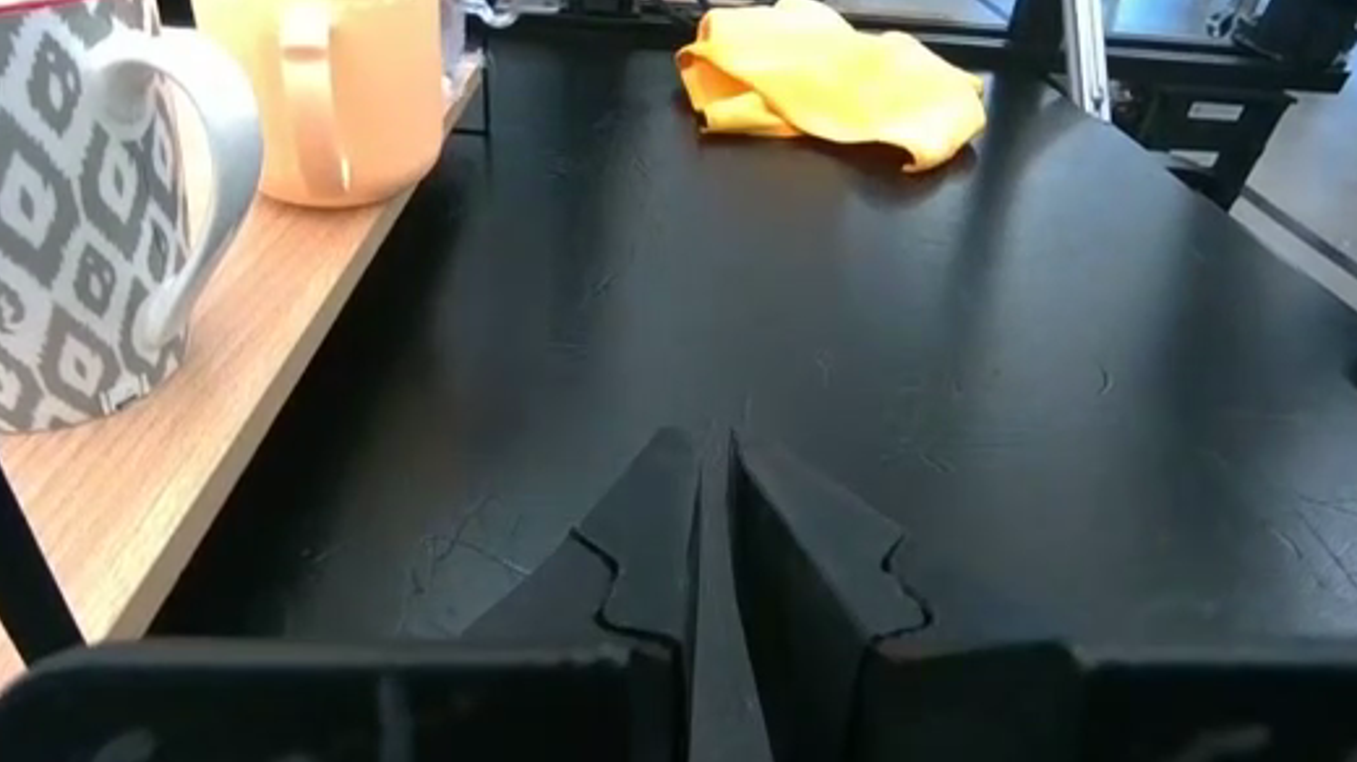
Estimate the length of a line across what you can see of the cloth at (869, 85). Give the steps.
Physical size ≈ 20.8 cm
Edges: (680, 51), (986, 107)
Size in pixels = √((986 - 680)² + (107 - 51)²) = 311 px
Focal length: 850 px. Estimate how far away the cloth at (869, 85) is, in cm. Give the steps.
Depth = focal length · physical size / size in pixels = 850 · 20.8 / 311 = 56.8 cm
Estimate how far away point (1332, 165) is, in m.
3.11
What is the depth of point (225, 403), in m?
0.19
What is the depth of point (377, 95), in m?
0.29
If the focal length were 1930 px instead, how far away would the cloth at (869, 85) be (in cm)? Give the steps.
Depth = focal length · physical size / size in pixels = 1930 · 20.8 / 311 = 129.1 cm
